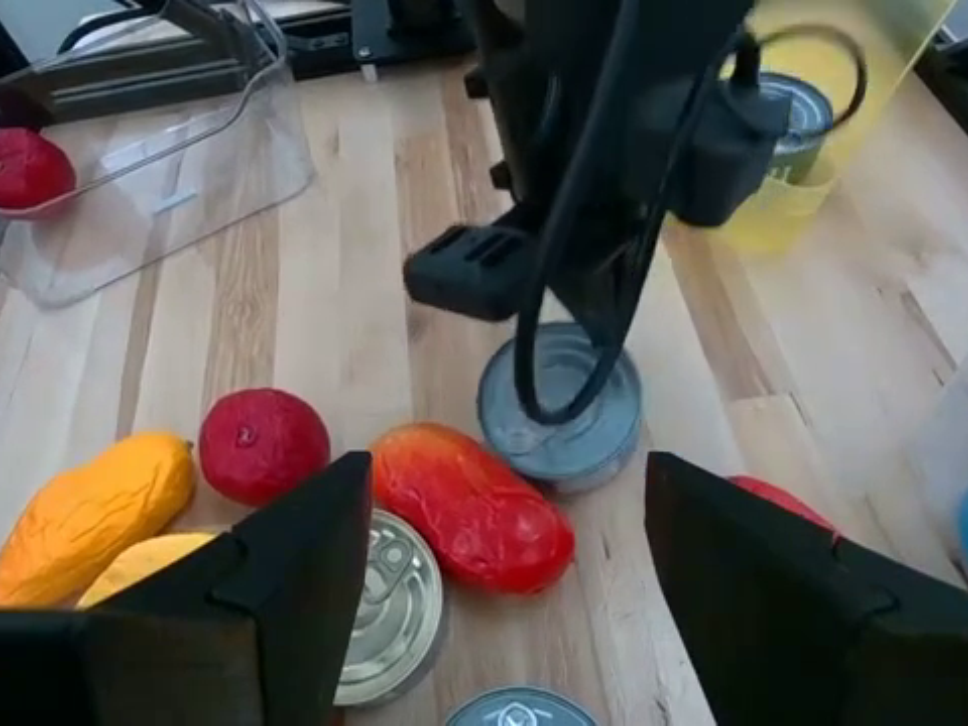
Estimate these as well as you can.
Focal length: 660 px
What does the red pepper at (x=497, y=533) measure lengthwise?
10.6 cm
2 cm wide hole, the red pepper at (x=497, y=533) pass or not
no
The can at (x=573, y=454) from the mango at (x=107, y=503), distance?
23.7 cm
